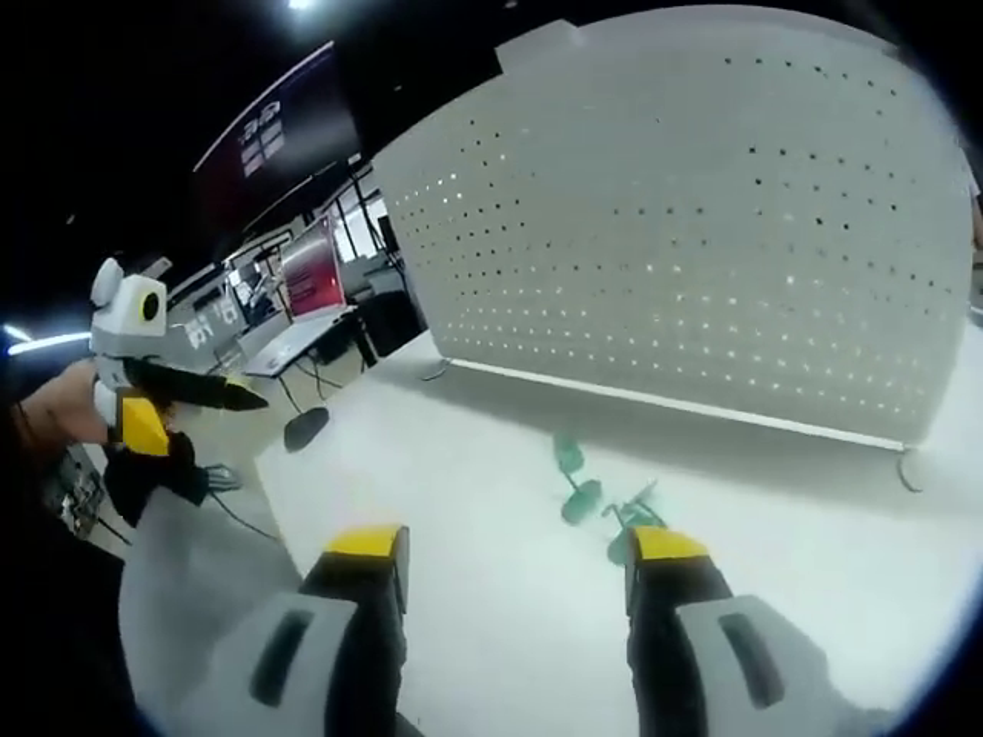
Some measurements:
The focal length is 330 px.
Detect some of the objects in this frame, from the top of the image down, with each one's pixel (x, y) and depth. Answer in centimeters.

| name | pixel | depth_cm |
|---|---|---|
| white desk | [292, 343] | 64.7 |
| black computer mouse | [304, 427] | 47.6 |

